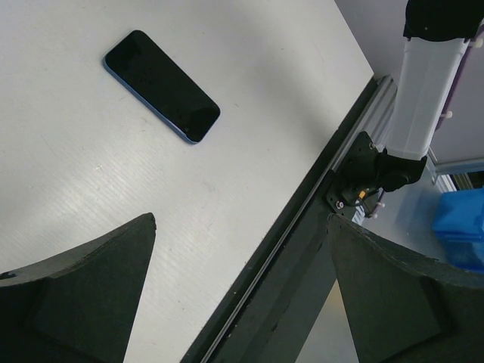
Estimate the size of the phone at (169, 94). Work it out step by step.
Real size ≈ 14.4 cm
Edge pixels: (119, 44), (206, 131)
Size in the image = √((206 − 119)² + (131 − 44)²) = 123 px
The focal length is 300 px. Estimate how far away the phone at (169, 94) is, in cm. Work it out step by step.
Depth = focal length × real size ÷ size in the image = 300 × 14.4 ÷ 123 = 35.1 cm
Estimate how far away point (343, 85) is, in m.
0.603
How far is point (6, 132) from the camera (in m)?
0.279
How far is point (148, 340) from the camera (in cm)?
33.5
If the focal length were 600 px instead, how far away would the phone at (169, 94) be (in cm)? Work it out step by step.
Depth = focal length × real size ÷ size in the image = 600 × 14.4 ÷ 123 = 70.2 cm
